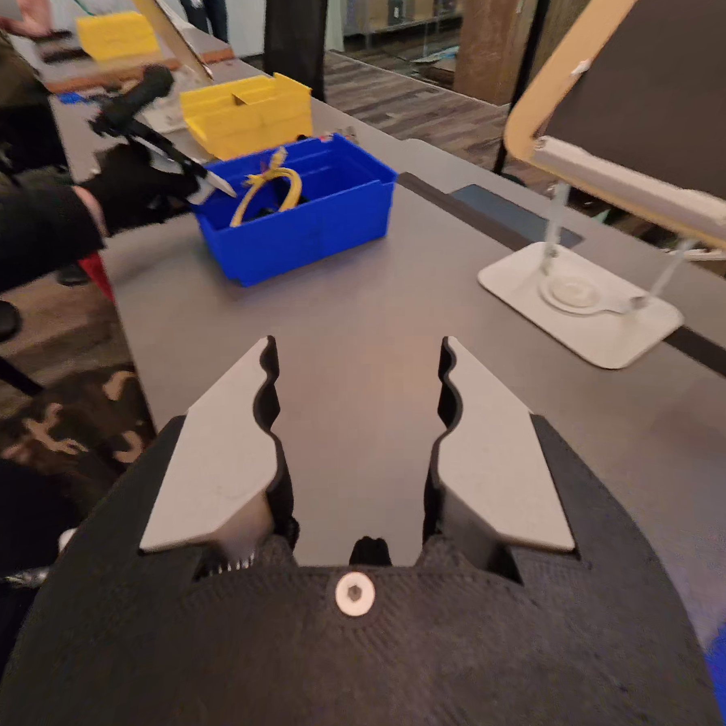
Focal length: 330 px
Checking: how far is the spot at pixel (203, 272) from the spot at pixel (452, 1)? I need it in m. ~6.164 m
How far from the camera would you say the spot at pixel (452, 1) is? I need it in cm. Close to 439.0 cm.
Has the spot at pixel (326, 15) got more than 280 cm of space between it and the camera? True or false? False.
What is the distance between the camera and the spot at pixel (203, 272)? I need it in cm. Around 53.9 cm.
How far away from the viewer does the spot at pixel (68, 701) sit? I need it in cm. 4.0 cm or so.
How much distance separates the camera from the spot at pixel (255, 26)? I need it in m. Close to 3.979 m.
